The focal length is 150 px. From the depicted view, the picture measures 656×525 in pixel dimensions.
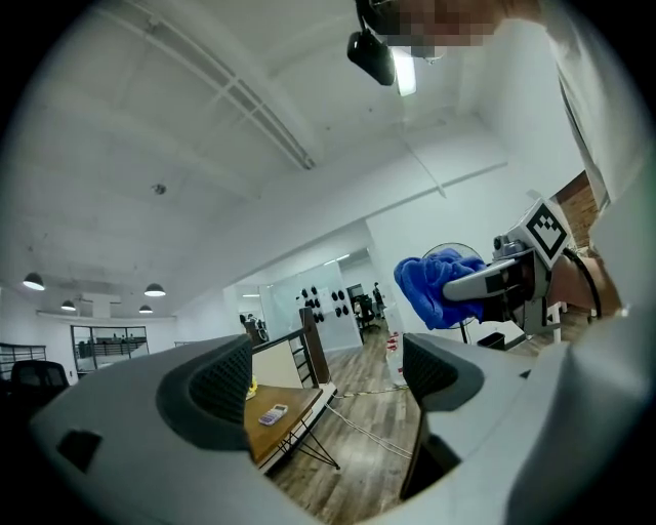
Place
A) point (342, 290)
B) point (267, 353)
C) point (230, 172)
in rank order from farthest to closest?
point (342, 290)
point (230, 172)
point (267, 353)

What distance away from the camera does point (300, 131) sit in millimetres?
1703

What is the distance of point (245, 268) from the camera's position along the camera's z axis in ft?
8.864

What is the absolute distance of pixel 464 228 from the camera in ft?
4.674

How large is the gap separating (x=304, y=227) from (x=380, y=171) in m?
1.345

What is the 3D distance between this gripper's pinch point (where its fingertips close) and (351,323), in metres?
4.022

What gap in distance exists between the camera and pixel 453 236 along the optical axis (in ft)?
4.839

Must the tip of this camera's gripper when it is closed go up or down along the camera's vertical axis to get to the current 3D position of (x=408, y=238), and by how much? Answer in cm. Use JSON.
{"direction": "up", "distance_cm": 31.1}

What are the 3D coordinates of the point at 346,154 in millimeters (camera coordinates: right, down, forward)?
(272, -1671, 2148)

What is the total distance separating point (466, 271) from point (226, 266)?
370.4 centimetres

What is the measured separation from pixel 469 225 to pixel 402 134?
5.318ft

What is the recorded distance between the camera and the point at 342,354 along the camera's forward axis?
337.2cm

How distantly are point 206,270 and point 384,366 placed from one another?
14.454 feet

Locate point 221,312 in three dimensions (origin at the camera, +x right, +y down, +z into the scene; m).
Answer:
(-2.649, 1.285, 3.238)

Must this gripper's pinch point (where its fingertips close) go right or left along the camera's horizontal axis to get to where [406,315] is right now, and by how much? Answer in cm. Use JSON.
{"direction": "right", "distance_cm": 88.4}

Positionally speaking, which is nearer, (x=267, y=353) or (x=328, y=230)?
(x=267, y=353)

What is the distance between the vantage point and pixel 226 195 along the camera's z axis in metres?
2.554

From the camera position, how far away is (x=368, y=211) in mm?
1903

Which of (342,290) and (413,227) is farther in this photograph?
(342,290)

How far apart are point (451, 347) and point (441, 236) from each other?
193.6 centimetres

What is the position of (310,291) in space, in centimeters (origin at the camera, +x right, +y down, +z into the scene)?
(-56.0, 90.4, 432.0)

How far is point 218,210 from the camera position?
2.841 metres

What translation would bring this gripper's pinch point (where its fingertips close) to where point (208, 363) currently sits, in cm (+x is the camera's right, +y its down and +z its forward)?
(-7.0, 0.0, -5.2)

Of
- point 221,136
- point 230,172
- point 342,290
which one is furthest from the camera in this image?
point 342,290

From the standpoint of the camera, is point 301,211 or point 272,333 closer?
point 301,211

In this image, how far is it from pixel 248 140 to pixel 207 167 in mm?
797

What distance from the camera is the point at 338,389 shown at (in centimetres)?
189.2
